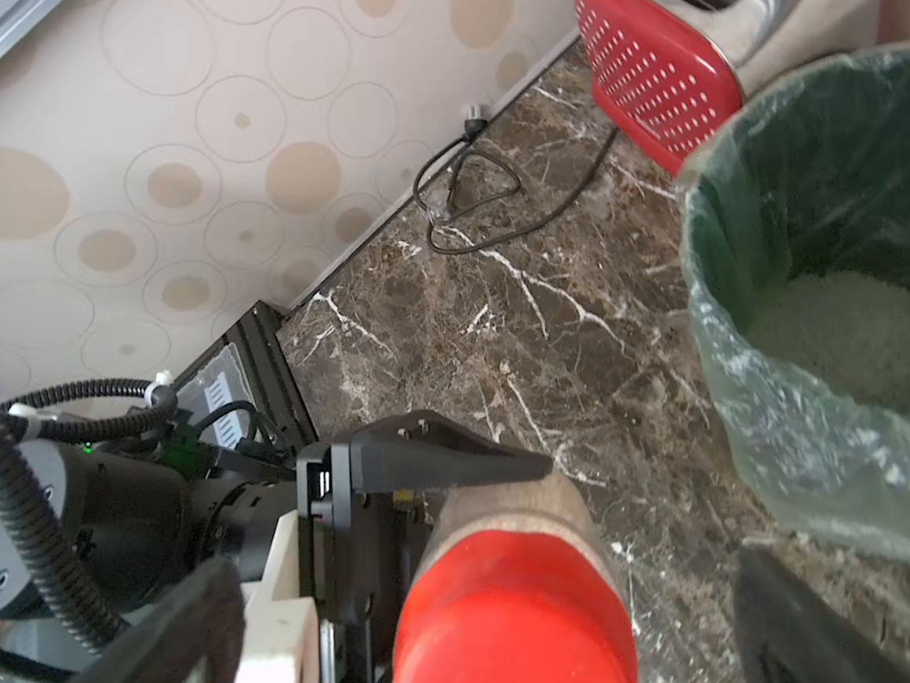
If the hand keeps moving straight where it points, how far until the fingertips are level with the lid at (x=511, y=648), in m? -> 0.015 m
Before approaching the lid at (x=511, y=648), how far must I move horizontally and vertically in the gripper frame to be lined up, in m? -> Right 0.005 m, down 0.043 m
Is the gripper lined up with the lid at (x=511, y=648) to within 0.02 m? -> No
